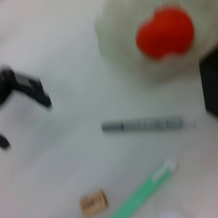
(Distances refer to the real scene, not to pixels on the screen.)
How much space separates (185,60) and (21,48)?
364 millimetres

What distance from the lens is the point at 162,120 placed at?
393 millimetres

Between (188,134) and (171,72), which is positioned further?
(171,72)

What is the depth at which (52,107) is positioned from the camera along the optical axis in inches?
18.93

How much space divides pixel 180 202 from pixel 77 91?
25.2 cm

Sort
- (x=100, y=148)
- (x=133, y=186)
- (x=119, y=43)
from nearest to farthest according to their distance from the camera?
(x=133, y=186)
(x=100, y=148)
(x=119, y=43)

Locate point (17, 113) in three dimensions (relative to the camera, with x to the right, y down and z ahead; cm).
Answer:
(-16.3, 0.8, 50.4)

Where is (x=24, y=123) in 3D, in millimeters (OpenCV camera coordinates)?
(-145, 25, 485)

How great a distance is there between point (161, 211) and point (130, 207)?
0.04m

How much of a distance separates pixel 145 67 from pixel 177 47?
0.07m

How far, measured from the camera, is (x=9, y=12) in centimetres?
71.5

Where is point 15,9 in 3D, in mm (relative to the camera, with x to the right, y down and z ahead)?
(-235, -249, 712)

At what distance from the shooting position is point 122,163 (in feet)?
1.24

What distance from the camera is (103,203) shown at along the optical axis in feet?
1.14

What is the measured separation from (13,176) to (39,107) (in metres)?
0.12

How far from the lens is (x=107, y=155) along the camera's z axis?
39.3 centimetres

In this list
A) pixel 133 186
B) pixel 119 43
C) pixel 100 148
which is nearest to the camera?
pixel 133 186

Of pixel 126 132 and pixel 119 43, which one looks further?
pixel 119 43

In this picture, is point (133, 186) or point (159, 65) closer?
point (133, 186)

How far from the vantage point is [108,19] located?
0.47 m

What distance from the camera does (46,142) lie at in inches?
17.55

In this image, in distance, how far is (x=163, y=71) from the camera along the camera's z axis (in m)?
0.44

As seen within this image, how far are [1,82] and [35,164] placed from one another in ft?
0.47
